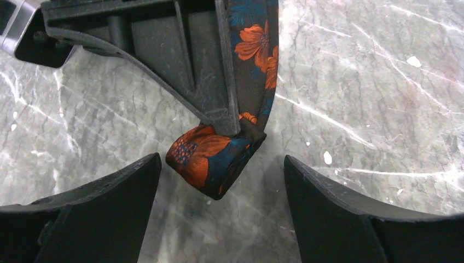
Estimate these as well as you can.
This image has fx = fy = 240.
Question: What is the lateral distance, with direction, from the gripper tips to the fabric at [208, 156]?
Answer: Left: 0.6 centimetres

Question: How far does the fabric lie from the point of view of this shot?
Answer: 12.8 centimetres

